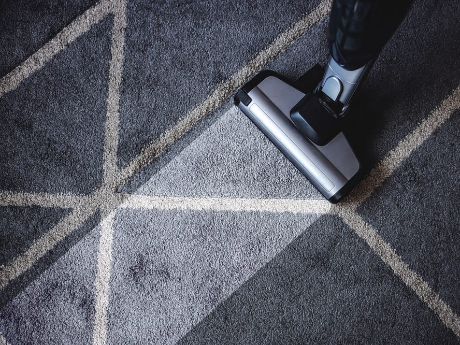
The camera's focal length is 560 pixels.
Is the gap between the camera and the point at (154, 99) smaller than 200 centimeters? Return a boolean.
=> true
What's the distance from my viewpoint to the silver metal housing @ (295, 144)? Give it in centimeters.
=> 93.3
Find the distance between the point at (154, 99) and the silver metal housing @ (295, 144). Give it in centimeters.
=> 26.7
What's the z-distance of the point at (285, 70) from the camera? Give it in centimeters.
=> 100.1
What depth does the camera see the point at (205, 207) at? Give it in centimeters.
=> 97.2
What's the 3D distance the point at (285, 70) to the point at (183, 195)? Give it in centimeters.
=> 28.8
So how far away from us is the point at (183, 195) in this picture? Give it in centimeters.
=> 97.5
